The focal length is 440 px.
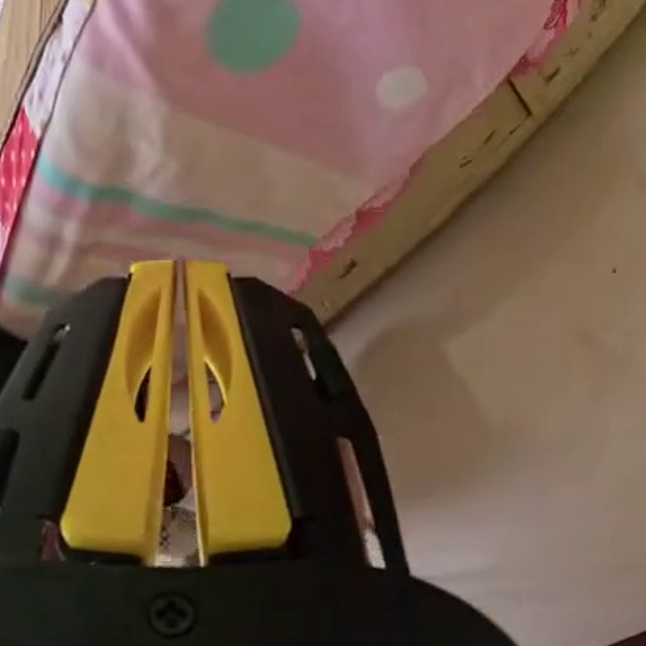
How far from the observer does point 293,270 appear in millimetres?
460

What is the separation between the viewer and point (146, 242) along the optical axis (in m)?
0.340

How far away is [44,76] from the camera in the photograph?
0.733ft

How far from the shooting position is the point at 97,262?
0.329m

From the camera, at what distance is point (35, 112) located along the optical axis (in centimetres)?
23.7
